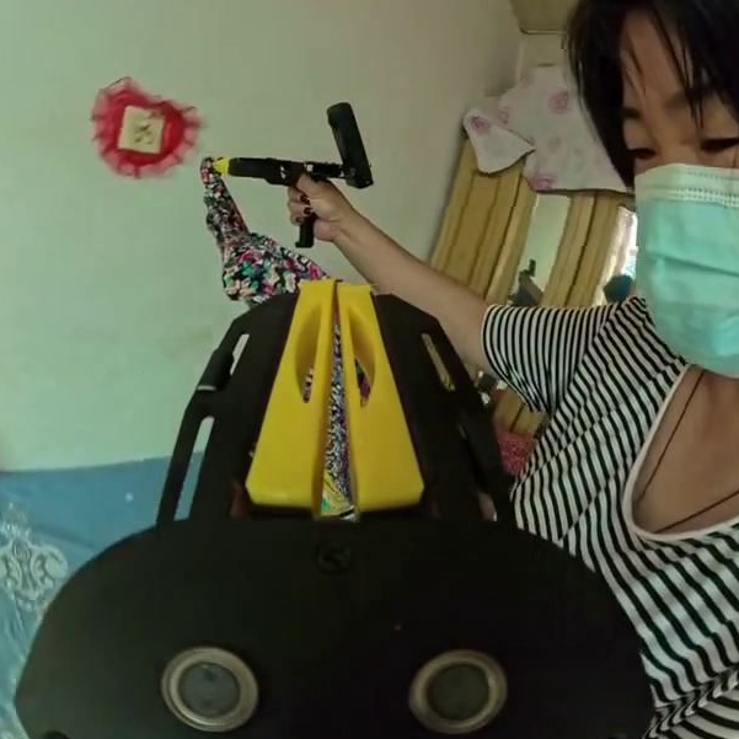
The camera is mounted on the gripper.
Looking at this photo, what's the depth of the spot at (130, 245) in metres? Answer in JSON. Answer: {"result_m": 1.11}
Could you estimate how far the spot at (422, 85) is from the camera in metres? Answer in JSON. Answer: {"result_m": 1.82}
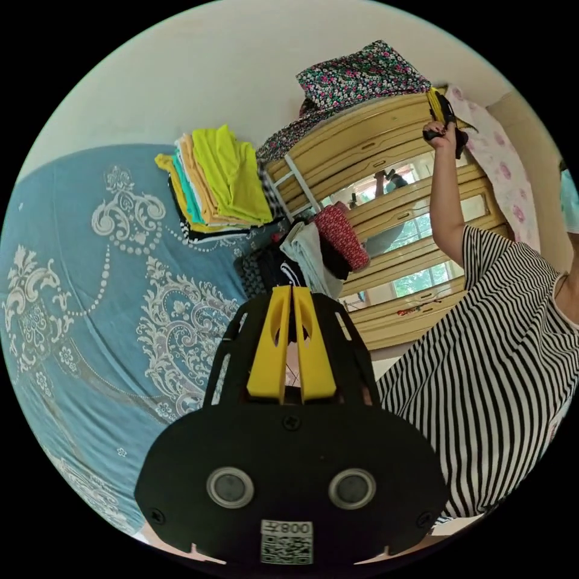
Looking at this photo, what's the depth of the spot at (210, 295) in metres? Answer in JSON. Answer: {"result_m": 0.74}
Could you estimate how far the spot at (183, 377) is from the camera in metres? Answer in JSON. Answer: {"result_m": 0.56}
